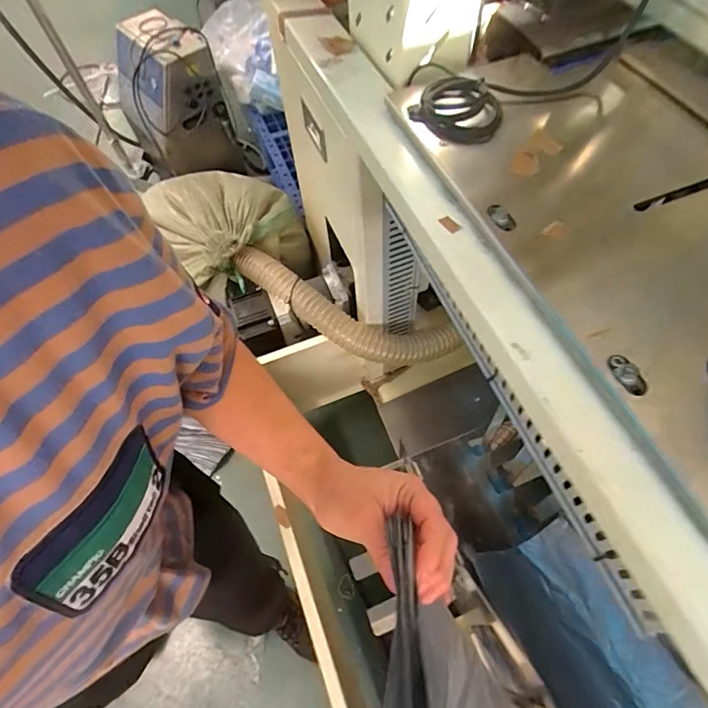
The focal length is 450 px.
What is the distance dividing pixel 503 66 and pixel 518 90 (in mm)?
69

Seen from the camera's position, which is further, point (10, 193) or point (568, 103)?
point (568, 103)

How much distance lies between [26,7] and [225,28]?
0.484m

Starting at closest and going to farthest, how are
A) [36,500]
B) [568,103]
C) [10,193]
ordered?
1. [10,193]
2. [36,500]
3. [568,103]

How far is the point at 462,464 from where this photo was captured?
86.3cm

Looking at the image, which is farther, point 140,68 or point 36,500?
point 140,68

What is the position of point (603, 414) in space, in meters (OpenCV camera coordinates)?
(0.199, 0.049, 0.360)

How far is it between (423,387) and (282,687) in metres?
0.775

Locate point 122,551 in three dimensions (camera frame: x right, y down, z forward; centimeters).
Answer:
(-14.1, 12.0, 27.6)

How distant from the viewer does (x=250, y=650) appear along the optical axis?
1.066 m

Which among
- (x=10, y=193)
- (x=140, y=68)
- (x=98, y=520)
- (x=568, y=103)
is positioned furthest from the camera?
(x=140, y=68)

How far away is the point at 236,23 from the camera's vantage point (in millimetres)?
1256

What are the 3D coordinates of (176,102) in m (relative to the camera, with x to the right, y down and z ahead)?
(-0.506, -0.717, 1.287)

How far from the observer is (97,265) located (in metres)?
0.208

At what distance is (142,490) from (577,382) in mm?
338

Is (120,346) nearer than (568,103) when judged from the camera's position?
Yes

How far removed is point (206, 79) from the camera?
1.241 metres

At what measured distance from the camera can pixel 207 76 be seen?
1246 millimetres

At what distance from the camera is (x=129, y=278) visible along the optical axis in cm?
22.1

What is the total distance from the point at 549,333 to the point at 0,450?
0.392 metres

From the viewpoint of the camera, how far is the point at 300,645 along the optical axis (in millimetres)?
1024

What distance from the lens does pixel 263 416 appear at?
37.5cm

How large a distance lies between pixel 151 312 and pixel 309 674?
1.088 m
